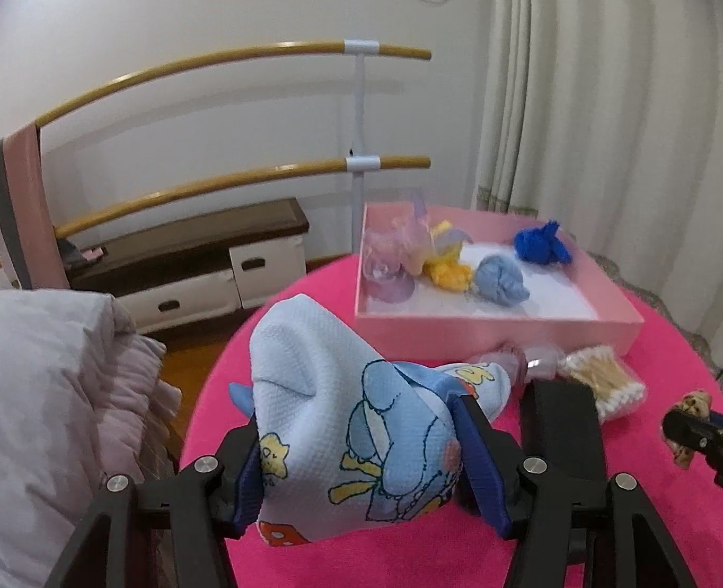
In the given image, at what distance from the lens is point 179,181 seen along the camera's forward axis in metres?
1.455

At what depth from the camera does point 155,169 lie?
1.370m

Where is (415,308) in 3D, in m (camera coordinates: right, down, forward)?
(0.062, 0.017, 0.378)

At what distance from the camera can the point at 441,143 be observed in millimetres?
1857

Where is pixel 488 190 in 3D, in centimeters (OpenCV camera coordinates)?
(74.8, -62.1, 181.9)

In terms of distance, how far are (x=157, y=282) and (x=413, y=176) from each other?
1.535 metres

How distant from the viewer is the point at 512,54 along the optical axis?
1267mm

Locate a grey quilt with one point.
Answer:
(13,412)

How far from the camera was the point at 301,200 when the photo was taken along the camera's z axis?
1752 millimetres

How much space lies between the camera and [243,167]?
60.90 inches

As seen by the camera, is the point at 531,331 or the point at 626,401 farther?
the point at 531,331

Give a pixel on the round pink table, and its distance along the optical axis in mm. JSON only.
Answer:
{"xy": [395, 577], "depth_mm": 157}

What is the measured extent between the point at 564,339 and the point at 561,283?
7.47 inches

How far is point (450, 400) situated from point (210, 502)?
8.5 cm

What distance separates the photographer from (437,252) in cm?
39.7

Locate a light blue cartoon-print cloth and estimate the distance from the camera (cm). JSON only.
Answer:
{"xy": [347, 423], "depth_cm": 8.8}

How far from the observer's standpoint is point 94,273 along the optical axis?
3.766ft

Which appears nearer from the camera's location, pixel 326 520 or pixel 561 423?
pixel 326 520

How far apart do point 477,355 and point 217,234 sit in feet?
4.236

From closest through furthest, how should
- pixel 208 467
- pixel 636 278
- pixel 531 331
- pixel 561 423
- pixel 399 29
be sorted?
1. pixel 208 467
2. pixel 561 423
3. pixel 531 331
4. pixel 636 278
5. pixel 399 29
